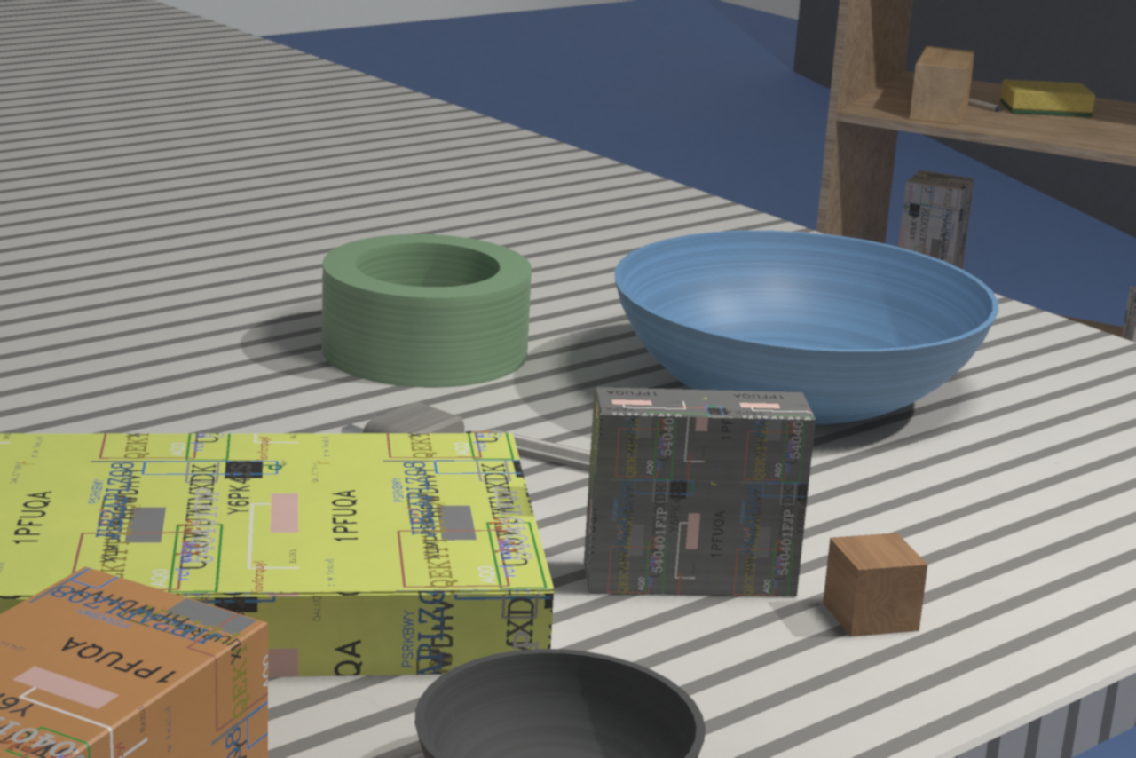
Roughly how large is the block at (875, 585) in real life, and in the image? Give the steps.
Real span ≈ 4.0 cm
Edges: (871, 534), (879, 634)
Apparent span = √((879 − 871)² + (634 − 534)²) = 100 px
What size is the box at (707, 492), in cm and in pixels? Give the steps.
Real span ≈ 8.7 cm
Edges: (587, 490), (806, 495)
Apparent span = √((806 − 587)² + (495 − 490)²) = 219 px
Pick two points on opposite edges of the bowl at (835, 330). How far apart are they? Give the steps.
Real span ≈ 17.3 cm
Edges: (620, 298), (974, 352)
Apparent span = √((974 − 620)² + (352 − 298)²) = 358 px
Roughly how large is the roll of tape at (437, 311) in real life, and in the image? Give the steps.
Real span ≈ 10.6 cm
Edges: (322, 311), (529, 311)
Apparent span = 529 − 322 = 207 px
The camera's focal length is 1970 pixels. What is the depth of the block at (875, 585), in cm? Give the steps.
Depth = focal length × real span / apparent span = 1970 × 4.0 / 100 = 78.8 cm
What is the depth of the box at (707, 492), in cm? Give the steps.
Depth = focal length × real span / apparent span = 1970 × 8.7 / 219 = 78.3 cm
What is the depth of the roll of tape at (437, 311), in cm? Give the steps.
Depth = focal length × real span / apparent span = 1970 × 10.6 / 207 = 100.9 cm
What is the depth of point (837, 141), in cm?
252.2
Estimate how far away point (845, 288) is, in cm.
107.8
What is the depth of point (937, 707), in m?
0.724
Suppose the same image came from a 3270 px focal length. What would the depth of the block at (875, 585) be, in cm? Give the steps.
Depth = focal length × real span / apparent span = 3270 × 4.0 / 100 = 130.8 cm
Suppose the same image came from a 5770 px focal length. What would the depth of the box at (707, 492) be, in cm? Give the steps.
Depth = focal length × real span / apparent span = 5770 × 8.7 / 219 = 229.2 cm
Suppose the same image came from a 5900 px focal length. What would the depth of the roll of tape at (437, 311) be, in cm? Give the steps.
Depth = focal length × real span / apparent span = 5900 × 10.6 / 207 = 302.1 cm
